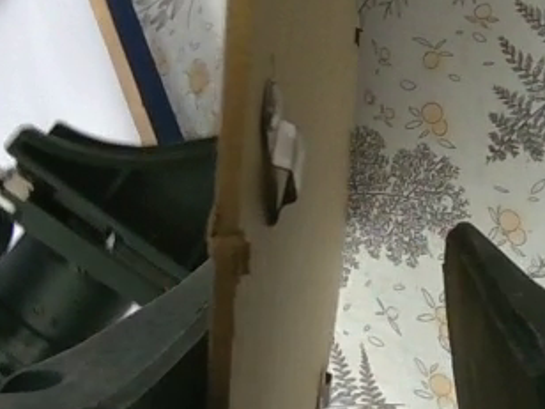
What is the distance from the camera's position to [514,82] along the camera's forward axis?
0.309 m

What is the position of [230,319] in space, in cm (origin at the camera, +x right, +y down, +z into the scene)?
(-0.4, 1.3, 9.1)

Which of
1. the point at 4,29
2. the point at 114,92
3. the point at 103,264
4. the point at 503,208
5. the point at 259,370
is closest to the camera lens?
the point at 259,370

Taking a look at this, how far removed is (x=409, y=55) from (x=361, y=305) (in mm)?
133

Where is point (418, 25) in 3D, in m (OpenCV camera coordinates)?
(0.066, -0.081, 0.338)

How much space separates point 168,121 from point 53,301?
0.180 metres

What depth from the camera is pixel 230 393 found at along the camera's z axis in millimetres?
94

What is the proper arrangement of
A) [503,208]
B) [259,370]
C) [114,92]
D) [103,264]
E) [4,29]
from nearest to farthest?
[259,370]
[103,264]
[503,208]
[114,92]
[4,29]

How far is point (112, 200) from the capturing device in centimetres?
29.0

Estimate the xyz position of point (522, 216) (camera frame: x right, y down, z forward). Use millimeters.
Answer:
(108, 5, 320)

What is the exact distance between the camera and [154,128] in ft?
1.536

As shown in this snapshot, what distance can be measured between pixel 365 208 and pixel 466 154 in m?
0.067

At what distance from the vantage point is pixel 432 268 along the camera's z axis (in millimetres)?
361

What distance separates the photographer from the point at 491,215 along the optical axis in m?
0.331

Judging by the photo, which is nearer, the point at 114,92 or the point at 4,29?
the point at 114,92

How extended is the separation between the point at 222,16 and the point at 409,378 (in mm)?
220

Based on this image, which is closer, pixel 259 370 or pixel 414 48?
pixel 259 370

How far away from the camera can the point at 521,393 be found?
0.074 metres

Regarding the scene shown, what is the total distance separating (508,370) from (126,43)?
1.396 ft

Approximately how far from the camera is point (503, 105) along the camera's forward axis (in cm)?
31.5

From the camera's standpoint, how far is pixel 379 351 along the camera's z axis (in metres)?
0.395
